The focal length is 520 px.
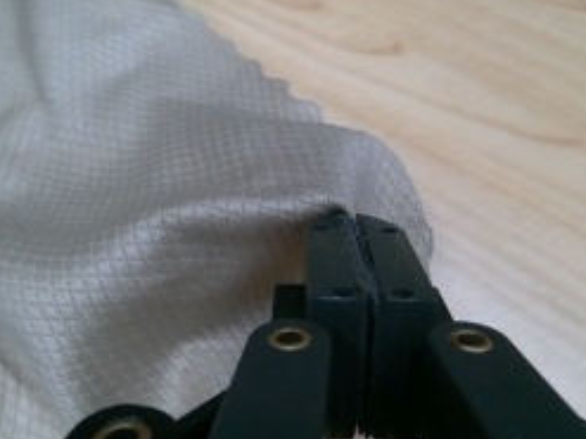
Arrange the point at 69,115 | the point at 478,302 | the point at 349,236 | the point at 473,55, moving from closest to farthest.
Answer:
the point at 349,236 < the point at 478,302 < the point at 69,115 < the point at 473,55

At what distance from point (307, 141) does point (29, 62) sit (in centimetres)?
10.2

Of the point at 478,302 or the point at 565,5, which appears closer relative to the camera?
the point at 478,302

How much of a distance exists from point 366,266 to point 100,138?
0.097 m

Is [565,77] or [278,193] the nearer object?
[278,193]

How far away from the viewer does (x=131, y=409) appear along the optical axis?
0.061 metres

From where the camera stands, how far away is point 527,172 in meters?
0.155

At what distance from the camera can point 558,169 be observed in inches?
6.12

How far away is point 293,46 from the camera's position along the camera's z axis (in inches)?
6.90

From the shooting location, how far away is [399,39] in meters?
0.178

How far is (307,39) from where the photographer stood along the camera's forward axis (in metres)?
0.177

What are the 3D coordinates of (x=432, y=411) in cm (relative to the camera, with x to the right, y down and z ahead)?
(2.0, 2.7, 7.0)

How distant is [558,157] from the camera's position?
0.516ft

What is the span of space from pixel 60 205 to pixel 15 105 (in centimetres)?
5.1

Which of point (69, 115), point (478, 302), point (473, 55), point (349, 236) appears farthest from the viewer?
point (473, 55)

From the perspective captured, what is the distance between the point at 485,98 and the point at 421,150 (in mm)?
32

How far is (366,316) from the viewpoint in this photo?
0.079 meters

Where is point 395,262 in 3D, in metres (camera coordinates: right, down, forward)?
(0.017, 0.007, 0.087)

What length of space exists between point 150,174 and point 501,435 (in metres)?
0.102

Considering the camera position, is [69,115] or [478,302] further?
[69,115]

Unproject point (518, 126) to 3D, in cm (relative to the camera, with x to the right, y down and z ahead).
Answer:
(7.1, -2.9, 16.2)

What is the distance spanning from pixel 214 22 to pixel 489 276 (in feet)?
0.401

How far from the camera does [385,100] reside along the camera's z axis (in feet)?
0.544
